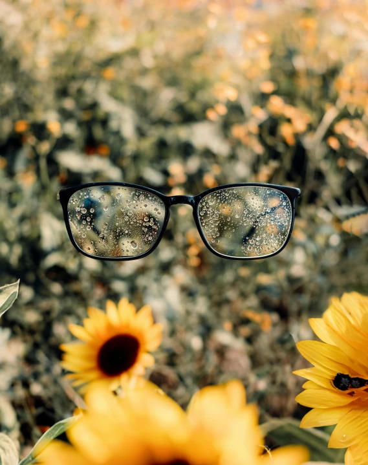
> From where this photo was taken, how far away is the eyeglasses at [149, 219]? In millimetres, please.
361 millimeters
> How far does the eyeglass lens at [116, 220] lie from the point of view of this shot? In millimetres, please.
358 millimeters
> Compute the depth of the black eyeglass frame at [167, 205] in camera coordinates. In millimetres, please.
359 millimeters
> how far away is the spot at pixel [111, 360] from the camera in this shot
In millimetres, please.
324 millimeters
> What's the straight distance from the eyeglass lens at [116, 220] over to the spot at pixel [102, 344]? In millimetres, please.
72 millimeters
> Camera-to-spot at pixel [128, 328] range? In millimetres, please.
339 millimeters
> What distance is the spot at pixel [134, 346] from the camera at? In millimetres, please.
340 millimeters
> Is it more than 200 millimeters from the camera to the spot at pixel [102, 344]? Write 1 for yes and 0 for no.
1
